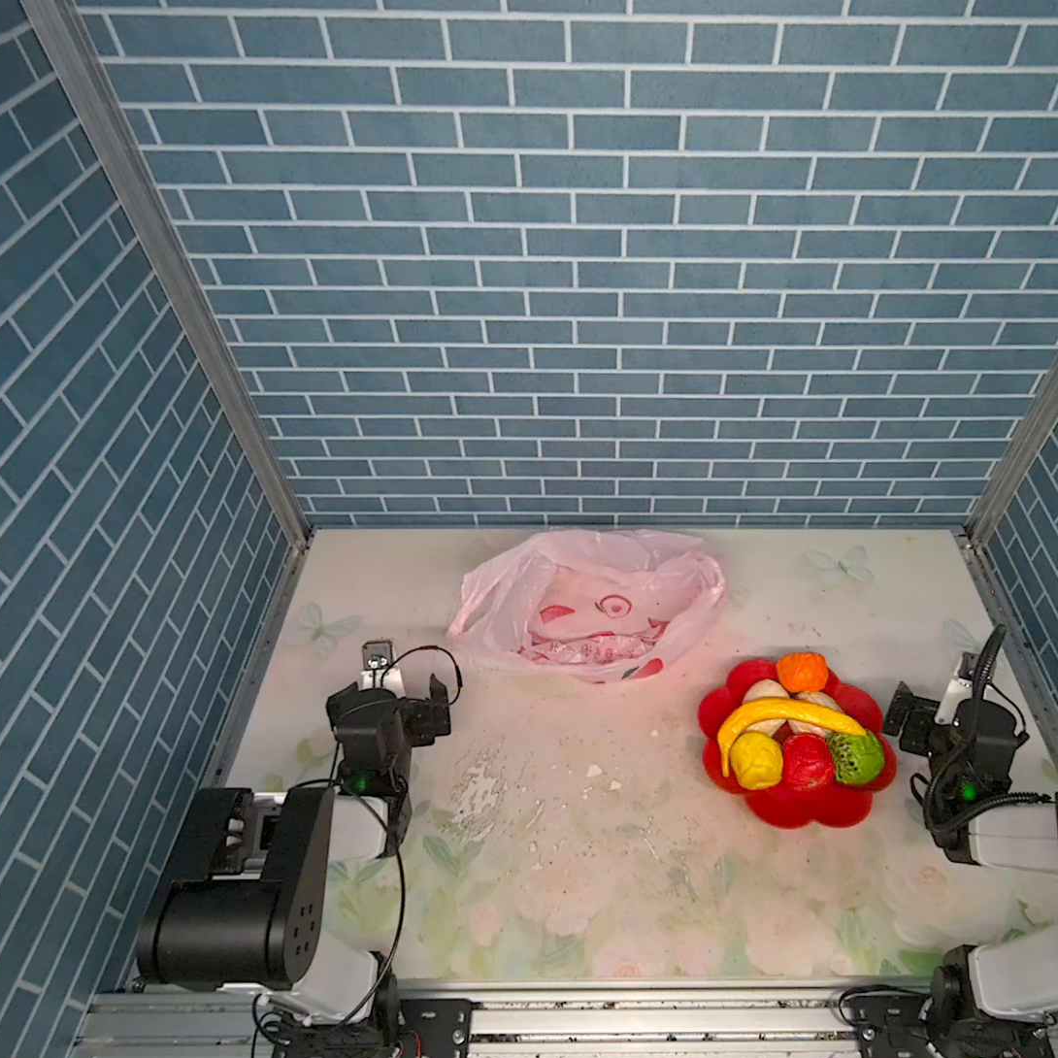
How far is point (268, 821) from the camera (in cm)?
52.1
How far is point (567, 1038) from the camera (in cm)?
76.7
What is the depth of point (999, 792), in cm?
73.5
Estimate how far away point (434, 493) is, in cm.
122.2
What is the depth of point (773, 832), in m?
0.898
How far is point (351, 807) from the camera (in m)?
0.619
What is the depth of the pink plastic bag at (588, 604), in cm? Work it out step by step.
Endpoints: (456, 597), (719, 611)
Actual span ≈ 34.0 cm
Span in pixels = √((719 - 456)² + (611 - 597)²) = 263 px
Focal length ≈ 710 px
Distance = focal length × actual span / span in pixels = 710 × 34.0 / 263 = 91.8 cm
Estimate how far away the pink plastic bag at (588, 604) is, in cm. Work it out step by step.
Endpoints: (584, 680), (592, 527)
Actual span ≈ 21.6 cm
Span in pixels = √((592 - 584)² + (680 - 527)²) = 153 px
Distance = focal length × actual span / span in pixels = 710 × 21.6 / 153 = 100.2 cm
